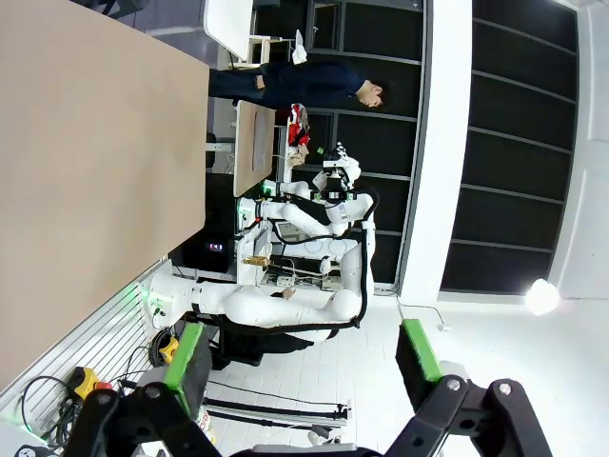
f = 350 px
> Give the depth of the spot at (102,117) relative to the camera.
About 578 millimetres.
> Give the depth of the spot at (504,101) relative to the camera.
About 4455 millimetres.
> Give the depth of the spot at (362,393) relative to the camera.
About 3274 millimetres.
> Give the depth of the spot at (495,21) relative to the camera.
About 4059 millimetres.
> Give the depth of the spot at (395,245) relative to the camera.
About 5421 millimetres.
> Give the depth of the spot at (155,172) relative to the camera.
About 845 millimetres.
